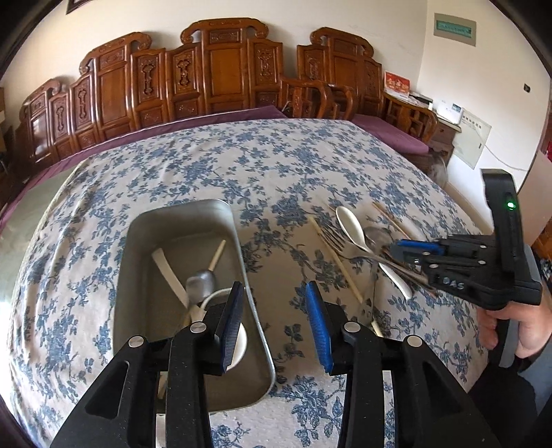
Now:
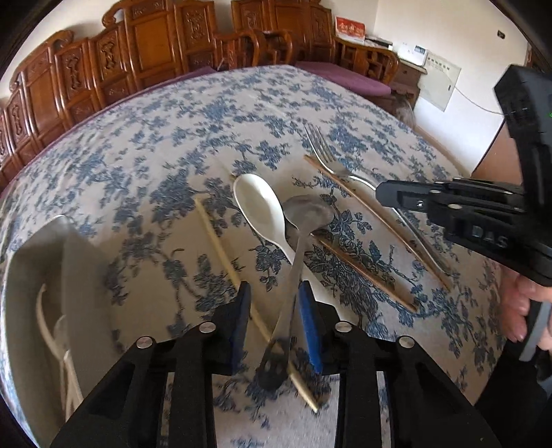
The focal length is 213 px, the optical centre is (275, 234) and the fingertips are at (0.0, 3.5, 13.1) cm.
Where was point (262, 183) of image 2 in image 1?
[353, 214]
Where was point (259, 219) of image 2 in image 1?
[352, 235]
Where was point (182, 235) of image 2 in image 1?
[302, 236]
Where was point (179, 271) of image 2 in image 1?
[303, 257]
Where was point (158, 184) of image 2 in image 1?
[276, 201]
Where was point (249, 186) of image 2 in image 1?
[346, 215]
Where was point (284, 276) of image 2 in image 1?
[365, 268]
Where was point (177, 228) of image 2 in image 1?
[297, 232]
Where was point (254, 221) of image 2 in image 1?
[349, 235]
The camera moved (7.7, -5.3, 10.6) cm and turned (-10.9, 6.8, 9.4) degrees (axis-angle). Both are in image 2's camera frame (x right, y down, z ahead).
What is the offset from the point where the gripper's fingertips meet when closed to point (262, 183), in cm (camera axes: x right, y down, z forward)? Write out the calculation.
In image 1: (353, 214)
Lens distortion: too large to triangulate
Depth ≈ 17.5 cm
Right of the camera ≈ -1.2 cm
Down from the camera ≈ -4.3 cm
Offset = (right, down, depth) - fingertips = (-1.2, -4.3, 17.5) - (0.0, 3.5, 13.1) = (-1.2, -7.8, 4.4) cm
Between the fingers? no
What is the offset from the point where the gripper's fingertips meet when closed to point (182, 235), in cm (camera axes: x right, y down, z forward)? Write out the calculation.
In image 1: (302, 236)
Lens distortion: too large to triangulate
Depth ≈ 16.7 cm
Right of the camera ≈ -7.9 cm
Down from the camera ≈ 0.0 cm
Offset = (right, down, depth) - fingertips = (-7.9, 0.0, 16.7) - (0.0, 3.5, 13.1) = (-7.9, -3.5, 3.6) cm
Between the fingers? no
